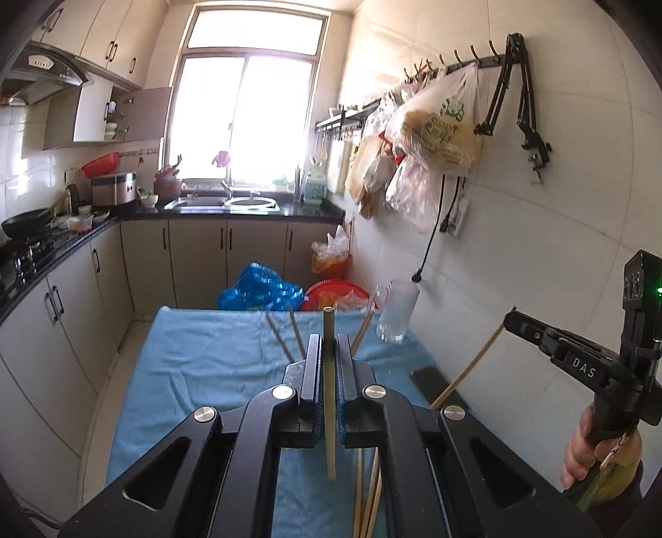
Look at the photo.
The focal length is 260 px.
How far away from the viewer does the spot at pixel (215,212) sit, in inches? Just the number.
53
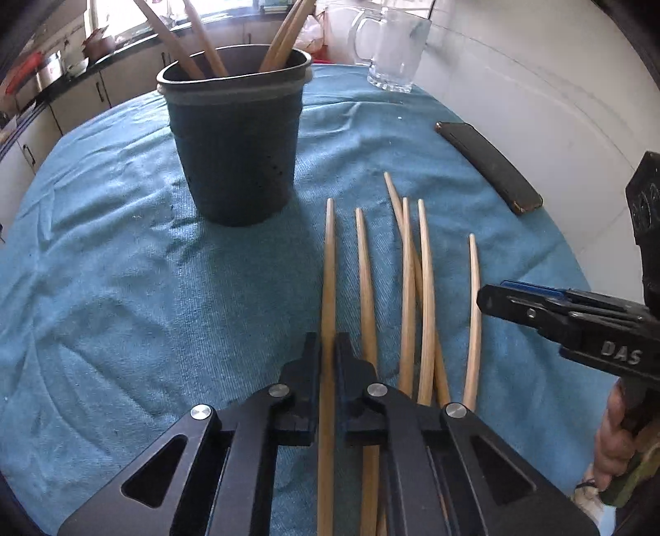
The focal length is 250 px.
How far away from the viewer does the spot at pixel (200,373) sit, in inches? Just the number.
4
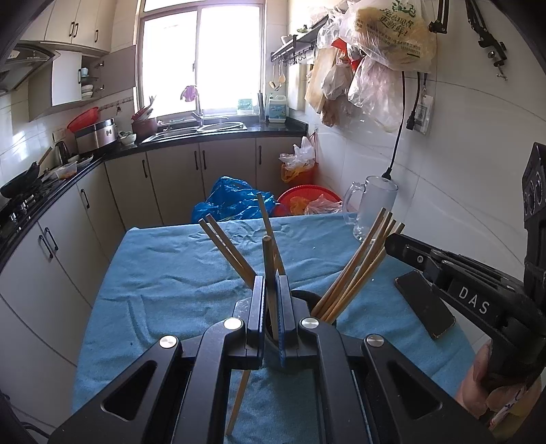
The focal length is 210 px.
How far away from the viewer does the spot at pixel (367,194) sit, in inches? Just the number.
17
